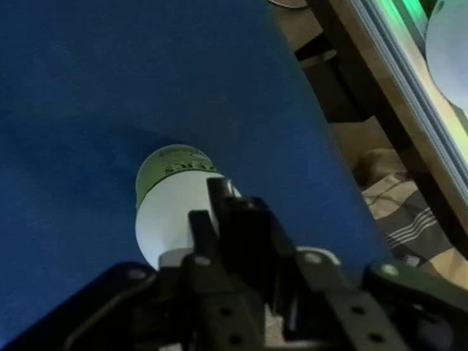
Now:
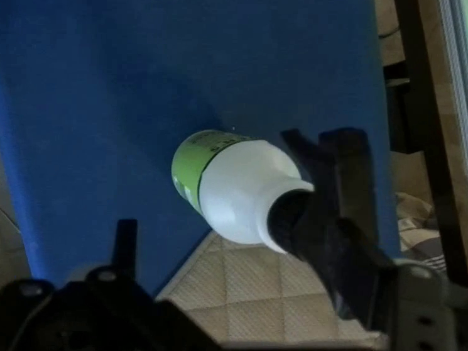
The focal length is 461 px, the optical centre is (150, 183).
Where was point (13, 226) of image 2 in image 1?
hidden
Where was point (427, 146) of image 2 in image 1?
[376, 111]
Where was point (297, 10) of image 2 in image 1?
[193, 34]
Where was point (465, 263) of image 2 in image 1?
[452, 210]
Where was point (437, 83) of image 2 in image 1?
[362, 50]
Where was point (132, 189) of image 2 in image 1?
[90, 265]
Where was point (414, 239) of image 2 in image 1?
[402, 195]
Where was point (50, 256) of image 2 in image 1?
out of view
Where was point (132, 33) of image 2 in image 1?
[36, 111]
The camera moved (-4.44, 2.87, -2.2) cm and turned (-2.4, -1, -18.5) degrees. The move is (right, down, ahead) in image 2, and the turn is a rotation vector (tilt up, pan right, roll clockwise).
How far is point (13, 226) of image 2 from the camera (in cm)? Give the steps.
In image 1: hidden, so can't triangulate
Depth ≈ 127.4 cm
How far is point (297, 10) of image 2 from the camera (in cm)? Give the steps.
In image 1: (193, 34)
Lens distortion: small
With the camera's turn undone = (193, 34) rotated by (2.4, 1, 18.5) degrees = (251, 35)
Shift in x = 251 - 297 = -46 px
Pixels from centre = 251 - 150 = 101 px
Depth = (focal length · move right - pixels from centre · move ahead) / shift = (461 · (-4.44) - 101 · (-2.2)) / (-46) = (-2046.84 - (-222.2)) / (-46) = -1824.64 / (-46) = 39.7 cm
